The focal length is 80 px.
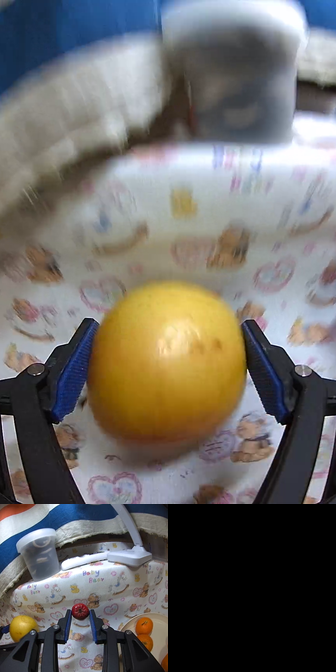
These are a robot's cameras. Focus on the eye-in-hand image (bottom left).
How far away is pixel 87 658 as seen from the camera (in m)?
0.115

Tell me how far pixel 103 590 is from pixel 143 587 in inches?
4.08

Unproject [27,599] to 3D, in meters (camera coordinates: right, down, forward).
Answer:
(-0.144, 0.027, 0.162)

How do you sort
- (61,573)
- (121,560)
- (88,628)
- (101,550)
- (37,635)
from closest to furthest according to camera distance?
(37,635) < (121,560) < (61,573) < (88,628) < (101,550)

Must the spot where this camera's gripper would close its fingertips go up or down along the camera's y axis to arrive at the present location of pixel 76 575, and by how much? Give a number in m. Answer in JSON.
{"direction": "up", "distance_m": 0.065}

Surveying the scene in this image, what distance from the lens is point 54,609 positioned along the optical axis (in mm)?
175

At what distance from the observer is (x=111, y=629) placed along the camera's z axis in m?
0.070

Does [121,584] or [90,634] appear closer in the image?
[121,584]

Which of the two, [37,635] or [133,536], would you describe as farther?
[133,536]

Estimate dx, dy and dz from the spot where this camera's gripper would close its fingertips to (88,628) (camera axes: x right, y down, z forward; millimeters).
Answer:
(17, 60, 54)

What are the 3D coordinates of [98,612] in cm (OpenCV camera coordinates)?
(3.3, 5.6, 17.4)

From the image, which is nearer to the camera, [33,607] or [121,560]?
[121,560]

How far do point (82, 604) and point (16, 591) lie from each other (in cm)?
18.4

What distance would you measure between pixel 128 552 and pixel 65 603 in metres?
0.185

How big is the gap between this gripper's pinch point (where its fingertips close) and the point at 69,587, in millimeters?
53

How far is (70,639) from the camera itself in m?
0.166

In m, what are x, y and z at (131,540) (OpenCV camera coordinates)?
(0.168, -0.171, 0.207)

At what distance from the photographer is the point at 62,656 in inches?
4.91

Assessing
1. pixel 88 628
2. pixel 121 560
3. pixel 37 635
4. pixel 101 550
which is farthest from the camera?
pixel 101 550

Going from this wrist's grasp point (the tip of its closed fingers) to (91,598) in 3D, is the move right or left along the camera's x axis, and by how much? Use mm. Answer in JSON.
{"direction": "right", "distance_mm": 19}

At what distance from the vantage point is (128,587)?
150mm

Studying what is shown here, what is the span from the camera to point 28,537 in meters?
0.103

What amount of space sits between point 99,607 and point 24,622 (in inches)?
7.07

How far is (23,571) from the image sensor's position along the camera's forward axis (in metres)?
0.166

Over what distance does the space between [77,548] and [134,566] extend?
0.584 feet

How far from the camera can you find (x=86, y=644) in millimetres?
148

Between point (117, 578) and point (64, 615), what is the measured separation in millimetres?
148
